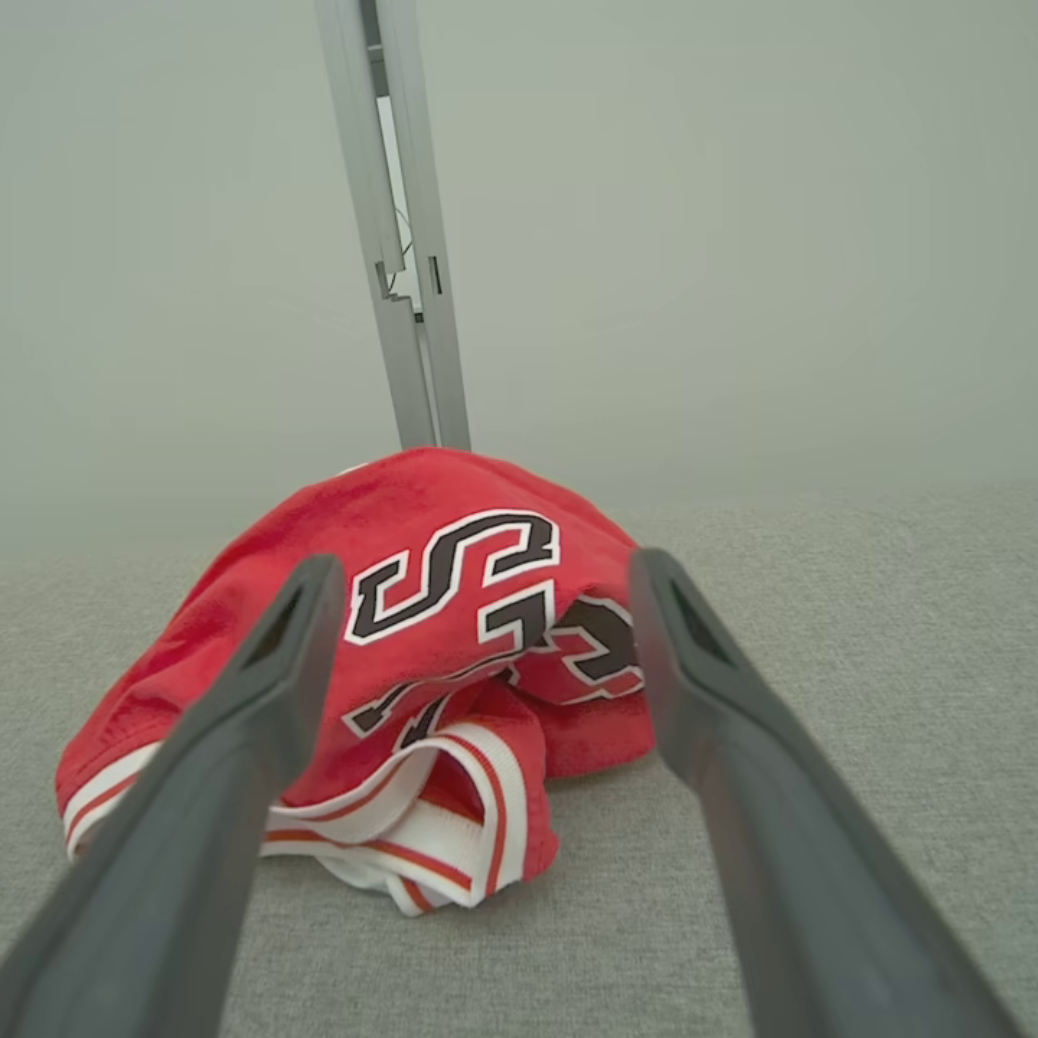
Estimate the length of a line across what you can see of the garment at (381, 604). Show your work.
True span ≈ 14.1 cm
Endpoints: (333, 872), (409, 451)
Span in the image = √((409 − 333)² + (872 − 451)²) = 428 px
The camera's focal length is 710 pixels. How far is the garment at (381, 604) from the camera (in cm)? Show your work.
Distance from the camera = focal length × true span ÷ span in the image = 710 × 14.1 ÷ 428 = 23.4 cm
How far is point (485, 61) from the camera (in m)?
0.602
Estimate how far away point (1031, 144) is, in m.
0.576
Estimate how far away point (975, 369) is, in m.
0.662
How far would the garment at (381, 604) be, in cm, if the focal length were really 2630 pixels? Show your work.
Distance from the camera = focal length × true span ÷ span in the image = 2630 × 14.1 ÷ 428 = 86.6 cm
